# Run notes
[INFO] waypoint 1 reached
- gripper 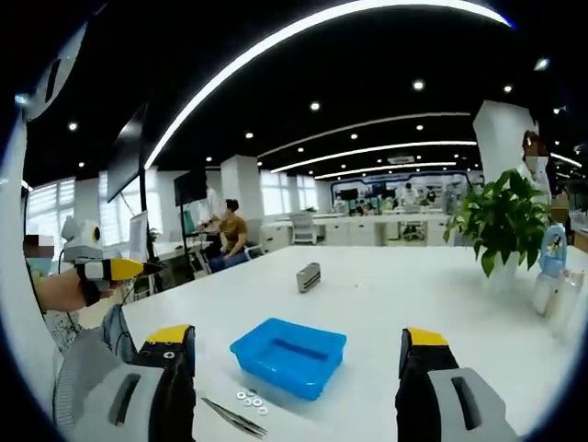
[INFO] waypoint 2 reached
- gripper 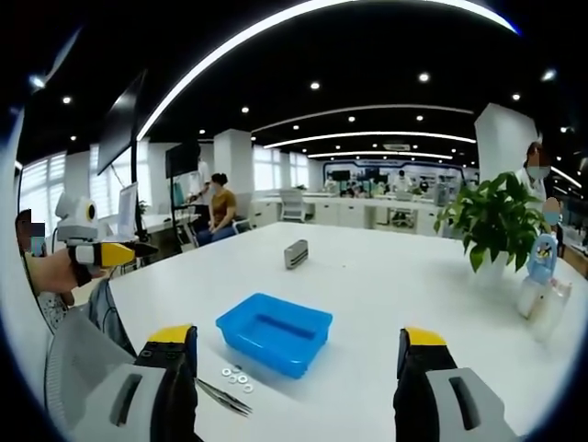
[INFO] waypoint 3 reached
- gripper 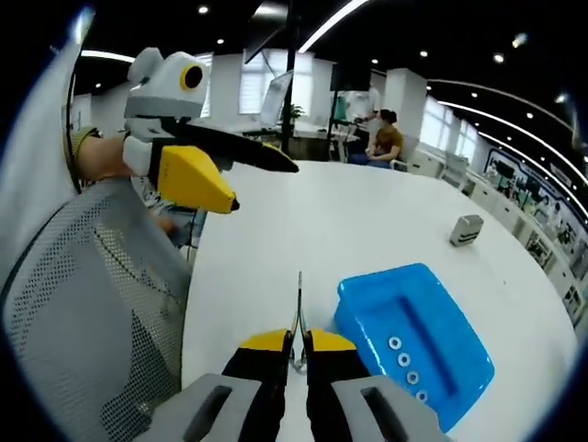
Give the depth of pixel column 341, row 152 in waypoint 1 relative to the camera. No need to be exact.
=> 15ft.
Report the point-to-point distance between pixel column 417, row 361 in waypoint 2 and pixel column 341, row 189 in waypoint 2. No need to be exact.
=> 18ft.
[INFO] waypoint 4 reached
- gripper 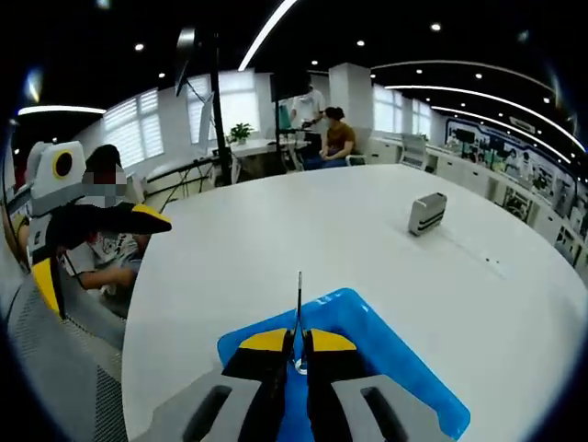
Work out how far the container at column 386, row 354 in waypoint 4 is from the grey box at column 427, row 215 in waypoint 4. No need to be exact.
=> 1ft.
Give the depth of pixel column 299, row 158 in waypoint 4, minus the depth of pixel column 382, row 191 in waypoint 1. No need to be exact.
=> -8ft.
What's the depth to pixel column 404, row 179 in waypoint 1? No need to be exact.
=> 14ft.
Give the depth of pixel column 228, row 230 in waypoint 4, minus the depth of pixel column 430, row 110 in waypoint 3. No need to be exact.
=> -9ft.
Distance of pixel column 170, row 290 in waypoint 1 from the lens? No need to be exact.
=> 2ft.
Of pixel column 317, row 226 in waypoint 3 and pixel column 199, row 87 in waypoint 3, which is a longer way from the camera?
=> Pixel column 317, row 226 in waypoint 3.
